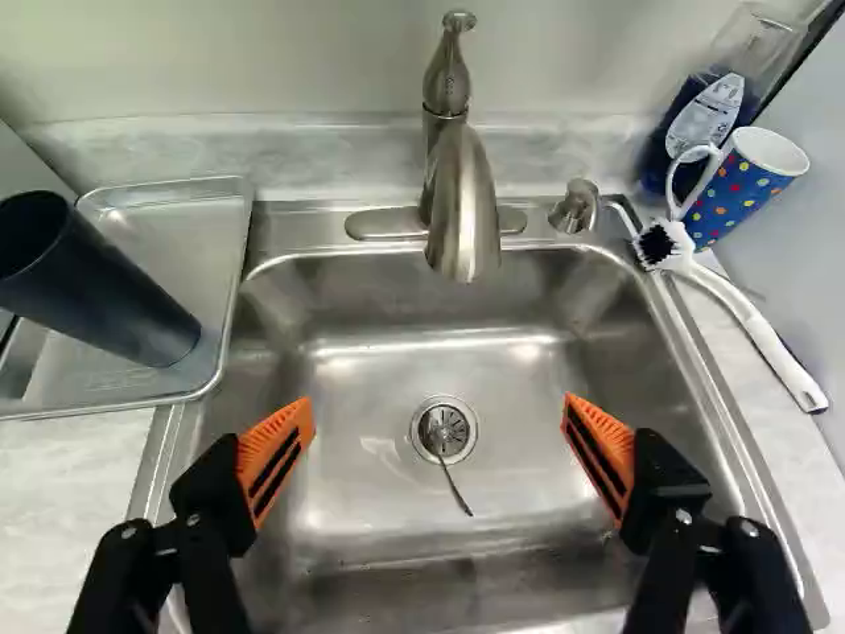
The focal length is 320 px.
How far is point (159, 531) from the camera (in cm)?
10.4
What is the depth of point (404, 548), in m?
0.435
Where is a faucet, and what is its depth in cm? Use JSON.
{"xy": [458, 214], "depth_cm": 20.0}
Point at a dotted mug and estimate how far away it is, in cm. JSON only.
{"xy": [758, 161], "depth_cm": 33.3}
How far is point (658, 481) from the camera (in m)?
0.109
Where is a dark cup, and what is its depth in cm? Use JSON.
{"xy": [77, 264], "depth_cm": 21.7}
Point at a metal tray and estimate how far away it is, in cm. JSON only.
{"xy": [182, 230], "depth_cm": 43.0}
